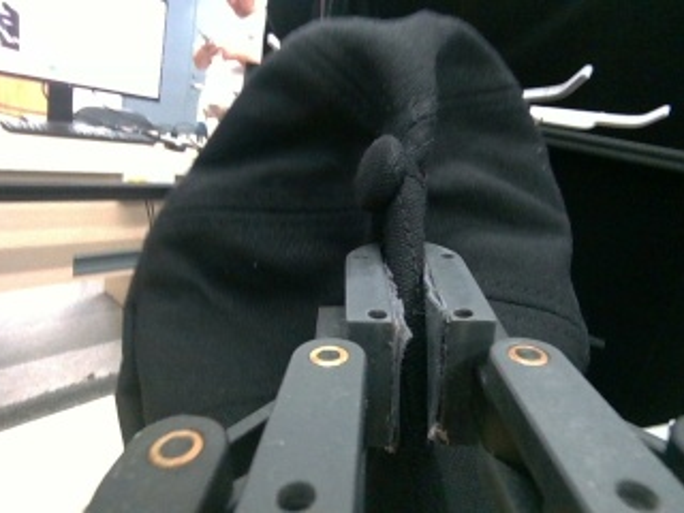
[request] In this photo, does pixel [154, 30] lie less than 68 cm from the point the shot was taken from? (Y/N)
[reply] N
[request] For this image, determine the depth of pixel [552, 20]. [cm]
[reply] 111.2 cm
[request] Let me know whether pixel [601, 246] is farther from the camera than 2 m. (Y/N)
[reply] N
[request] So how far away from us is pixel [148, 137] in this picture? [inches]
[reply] 65.8 in
